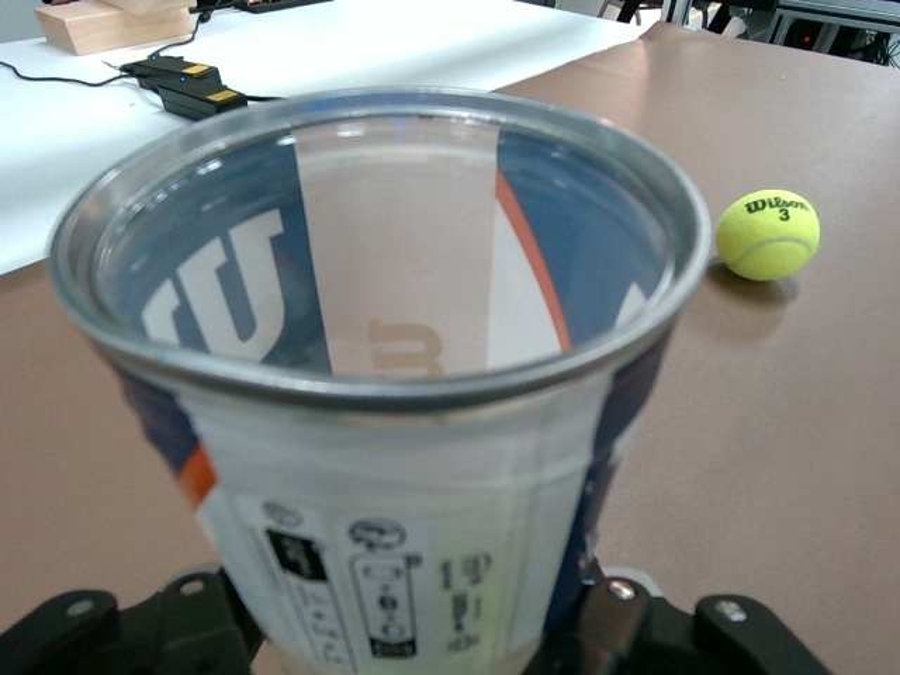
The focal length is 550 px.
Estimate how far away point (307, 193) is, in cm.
13.4
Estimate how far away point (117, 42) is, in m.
0.830
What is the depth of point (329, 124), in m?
0.129
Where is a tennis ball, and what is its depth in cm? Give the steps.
Location: (767, 235)
Opposite edges: (767, 190), (767, 279)
Size in the image = 279 − 190 = 89 px
Actual size ≈ 6.5 cm
Distance from the camera = focal length × actual size / size in the image = 550 × 6.5 / 89 = 40.2 cm
